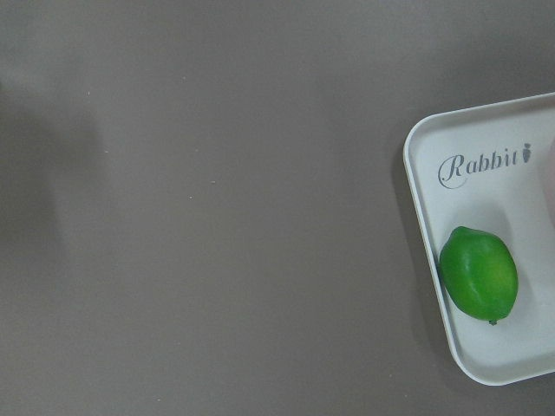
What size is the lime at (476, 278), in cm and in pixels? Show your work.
Physical size ≈ 6.2 cm
Opposite edges: (465, 312), (493, 234)
Size in the image = √((493 − 465)² + (312 − 234)²) = 83 px
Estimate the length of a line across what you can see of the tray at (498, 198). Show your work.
Physical size ≈ 22.3 cm
Opposite edges: (479, 107), (479, 381)
Size in the image = 381 − 107 = 274 px
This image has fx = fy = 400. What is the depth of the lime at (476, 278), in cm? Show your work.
Distance from the camera = focal length × physical size / size in the image = 400 × 6.2 / 83 = 29.9 cm
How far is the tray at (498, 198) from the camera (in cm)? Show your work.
Distance from the camera = focal length × physical size / size in the image = 400 × 22.3 / 274 = 32.6 cm
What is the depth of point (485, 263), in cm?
29.1
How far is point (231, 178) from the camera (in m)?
0.334
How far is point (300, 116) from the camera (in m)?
0.343
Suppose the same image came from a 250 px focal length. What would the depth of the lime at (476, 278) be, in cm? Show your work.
Distance from the camera = focal length × physical size / size in the image = 250 × 6.2 / 83 = 18.7 cm
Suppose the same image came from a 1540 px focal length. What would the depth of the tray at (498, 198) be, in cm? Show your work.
Distance from the camera = focal length × physical size / size in the image = 1540 × 22.3 / 274 = 125.3 cm
